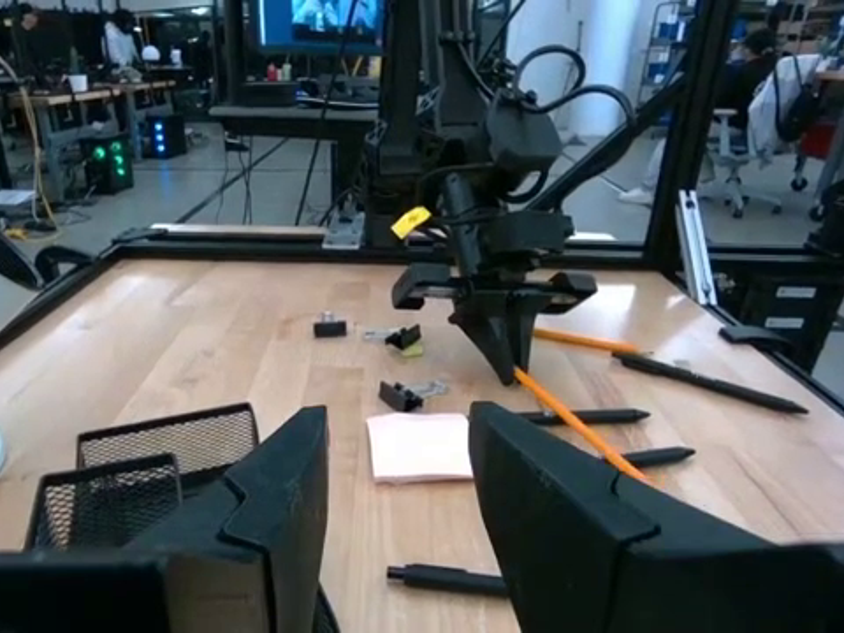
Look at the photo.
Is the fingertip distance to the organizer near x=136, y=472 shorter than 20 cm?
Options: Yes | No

Yes

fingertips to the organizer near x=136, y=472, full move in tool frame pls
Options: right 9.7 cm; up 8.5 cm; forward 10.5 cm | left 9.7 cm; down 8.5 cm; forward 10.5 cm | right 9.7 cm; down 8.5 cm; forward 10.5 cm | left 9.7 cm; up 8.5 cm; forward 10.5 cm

left 9.7 cm; down 8.5 cm; forward 10.5 cm

